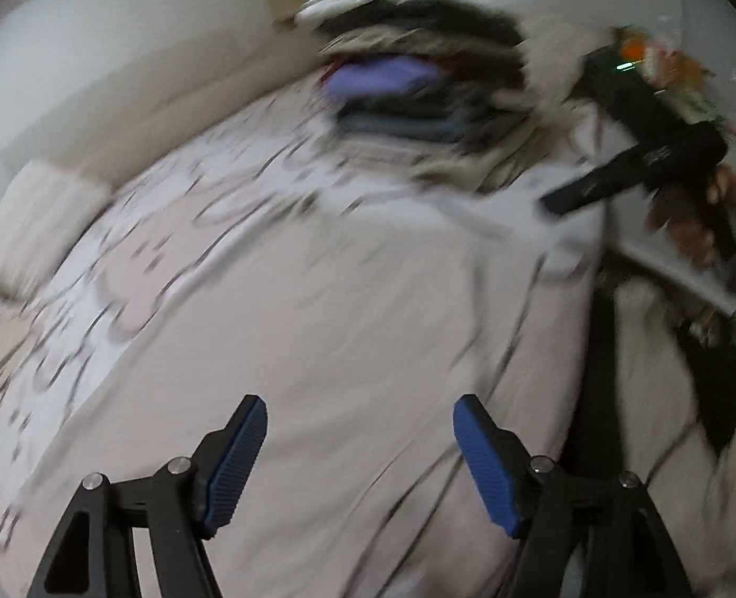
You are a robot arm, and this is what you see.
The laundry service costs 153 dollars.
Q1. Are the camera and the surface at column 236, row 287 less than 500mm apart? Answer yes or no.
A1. yes

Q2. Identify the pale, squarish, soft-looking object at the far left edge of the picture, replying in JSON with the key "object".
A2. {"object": "pillow or cushion"}

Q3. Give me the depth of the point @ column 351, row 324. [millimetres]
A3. Along the camera's viewing axis, the point @ column 351, row 324 is 259mm out.

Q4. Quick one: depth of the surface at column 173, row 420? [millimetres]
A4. The surface at column 173, row 420 is at a depth of 219mm.

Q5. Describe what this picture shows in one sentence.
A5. A gripper with two blue-padded fingers hovers over a beige garment spread on a patterned bed, with a stack of folded clothes behind it and a hand holding a black device on the right.

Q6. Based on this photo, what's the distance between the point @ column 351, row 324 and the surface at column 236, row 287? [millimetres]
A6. The surface at column 236, row 287 lies at a distance from the point @ column 351, row 324 of about 143mm.

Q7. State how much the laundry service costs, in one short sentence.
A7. The laundry service costs 153 dollars.

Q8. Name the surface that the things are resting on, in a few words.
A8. A bed with a patterned cover

